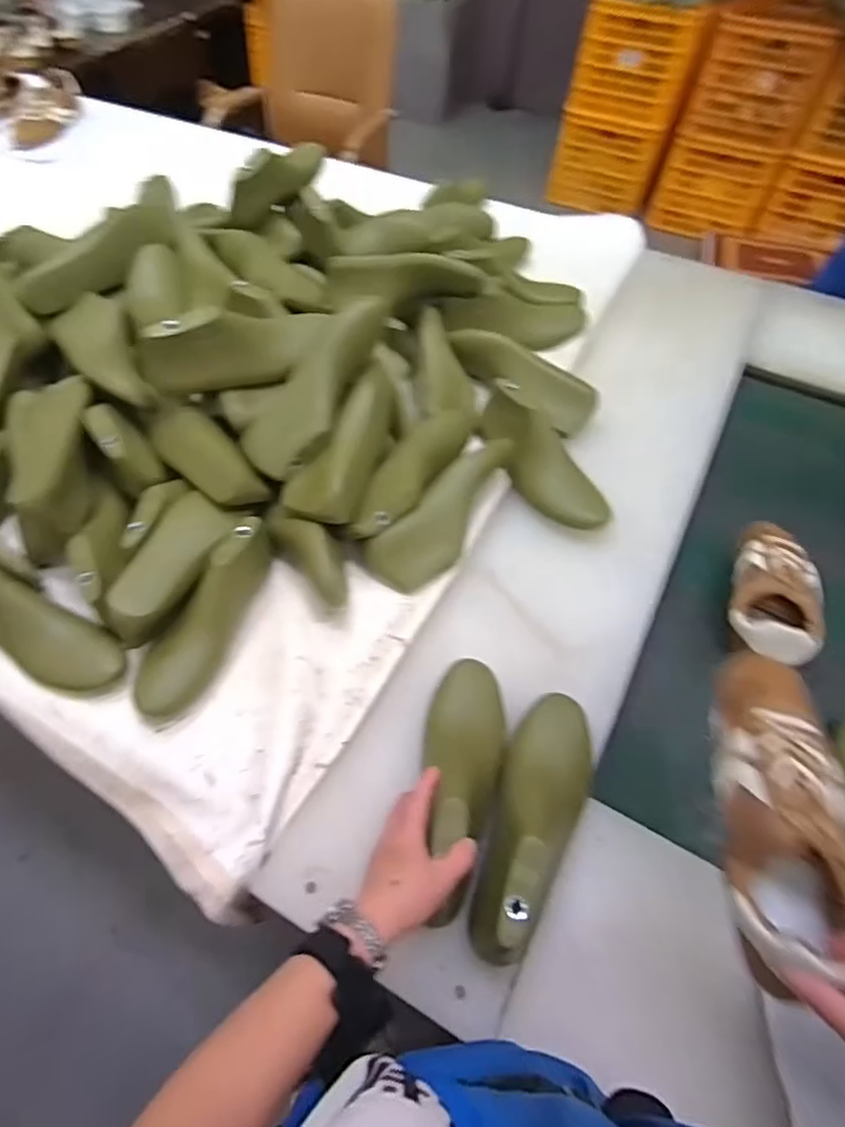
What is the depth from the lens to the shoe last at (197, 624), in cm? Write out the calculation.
Edge pixels: (267, 529), (142, 716)
Real span parallel to the image plane ≈ 26.1 cm
Span in pixels = √((267 - 142)² + (716 - 529)²) = 225 px
Focal length ≈ 610 px
Distance from the camera = focal length × real span / span in pixels = 610 × 26.1 / 225 = 70.8 cm
